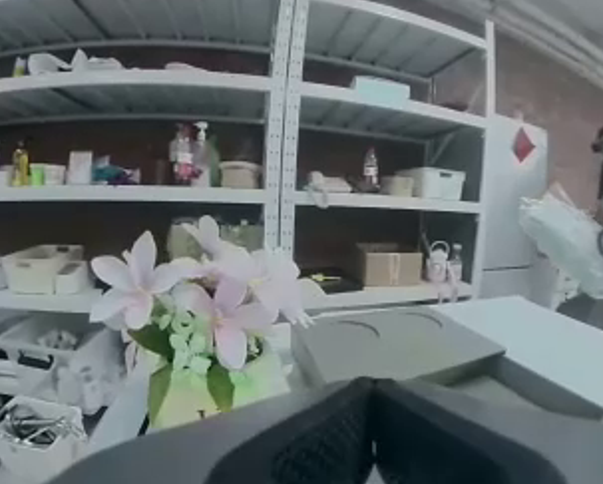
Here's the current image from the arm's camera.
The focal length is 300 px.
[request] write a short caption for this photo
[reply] a pot of pale pink flowers sits in front of metal shelves holding bottles, boxes and bins.
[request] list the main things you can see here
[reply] pink flowers, metal shelves, bottles, cardboard box, white bins, grey box-like object, pale cabinet, dark gripper
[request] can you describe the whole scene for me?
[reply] it looks like a storage room or workshop with white metal shelves against a dark reddish-brown wall, holding bottles, boxes and bins. in front there's a bunch of pale pink flowers with green leaves, next to a grey box-like object on a white surface. a dark gripper shows at the bottom, and a pale fridge-like cabinet with a red diamond on it stands on the right.
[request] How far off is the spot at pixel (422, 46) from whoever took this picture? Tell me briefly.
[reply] It's 1.33 m away.
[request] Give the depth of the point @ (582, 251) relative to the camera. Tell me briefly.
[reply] The depth is 0.16 m.
